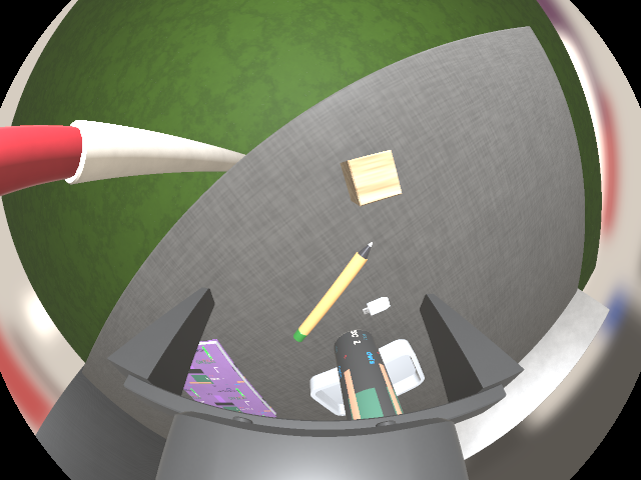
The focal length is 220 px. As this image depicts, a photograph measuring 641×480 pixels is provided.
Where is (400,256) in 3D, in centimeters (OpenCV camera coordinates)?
(8.6, 1.8, 22.3)

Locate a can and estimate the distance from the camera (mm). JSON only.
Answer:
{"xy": [364, 377], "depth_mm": 175}

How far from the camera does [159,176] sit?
39.63 inches

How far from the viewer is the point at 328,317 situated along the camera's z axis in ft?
0.787

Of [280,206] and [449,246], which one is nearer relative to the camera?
[280,206]

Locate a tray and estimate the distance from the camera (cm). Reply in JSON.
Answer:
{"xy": [396, 369], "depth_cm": 28.0}

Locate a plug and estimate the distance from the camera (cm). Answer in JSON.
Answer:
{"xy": [377, 306], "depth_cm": 23.0}

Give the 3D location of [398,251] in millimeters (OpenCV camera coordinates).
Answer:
(83, 12, 221)

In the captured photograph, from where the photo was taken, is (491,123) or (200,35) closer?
(491,123)

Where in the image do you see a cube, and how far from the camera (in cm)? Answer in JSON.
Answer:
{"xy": [372, 178], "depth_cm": 15.9}

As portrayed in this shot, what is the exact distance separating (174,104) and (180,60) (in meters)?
0.318

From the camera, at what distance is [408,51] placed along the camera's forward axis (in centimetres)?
87.7

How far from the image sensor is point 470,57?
152mm

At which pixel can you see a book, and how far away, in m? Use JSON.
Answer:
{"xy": [222, 382], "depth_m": 0.260}

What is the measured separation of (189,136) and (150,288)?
111.4cm

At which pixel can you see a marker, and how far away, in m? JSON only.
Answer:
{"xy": [334, 293], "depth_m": 0.215}

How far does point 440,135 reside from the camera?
0.608 ft

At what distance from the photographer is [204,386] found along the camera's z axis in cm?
26.3

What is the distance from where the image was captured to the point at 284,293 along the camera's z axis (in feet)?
0.742

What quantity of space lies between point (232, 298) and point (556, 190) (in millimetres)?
554

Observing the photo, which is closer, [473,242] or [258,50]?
[473,242]

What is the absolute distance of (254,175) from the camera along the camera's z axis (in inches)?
7.37

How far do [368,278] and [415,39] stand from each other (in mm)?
1550
